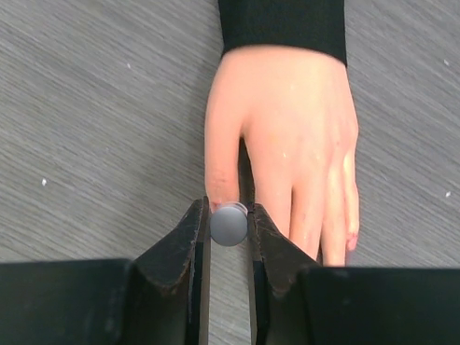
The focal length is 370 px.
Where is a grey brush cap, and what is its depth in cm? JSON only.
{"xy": [229, 224], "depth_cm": 13.7}
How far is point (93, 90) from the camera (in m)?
0.199
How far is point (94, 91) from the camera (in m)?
0.200
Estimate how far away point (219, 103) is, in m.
0.181
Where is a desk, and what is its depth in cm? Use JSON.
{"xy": [51, 86], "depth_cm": 19.5}
